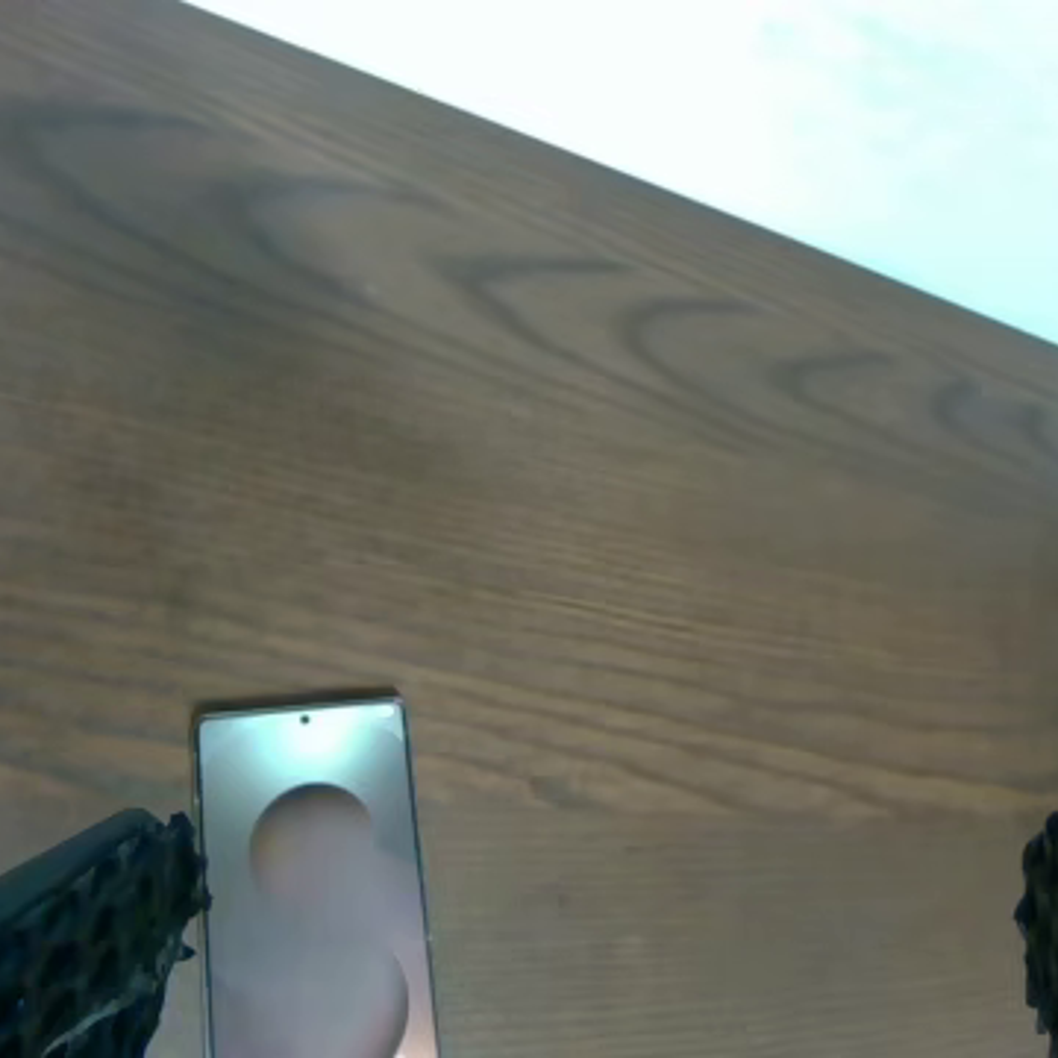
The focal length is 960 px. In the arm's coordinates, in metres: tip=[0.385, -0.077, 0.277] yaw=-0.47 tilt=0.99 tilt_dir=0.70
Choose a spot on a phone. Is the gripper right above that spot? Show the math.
Phone: pixel (315, 924)
Going straight down, the gripper lands at: (171, 921)
Error right in the picture ≈ 0.046 m
Error up in the picture ≈ 0.000 m
Picture right, in the arm's axes = (cos(yaw), sin(yaw)) = (cos(-0.47), sin(-0.47)) = (0.892, -0.453)
Picture up, in the arm's axes = (-sin(yaw), cos(yaw)) = (0.453, 0.892)
Move = error right × picture right + error up × picture up = 0.046 × (0.892, -0.453) + 0.000 × (0.453, 0.892) = (0.041, -0.021) m
New position = tip + move = (0.385, -0.077) + (0.041, -0.021) = (0.426, -0.098) m
Distance to move = √(0.041² + (-0.021)²) = 0.046 m
Lined up (within 0.02 m)? 0.046 ≥ 0.02, so no
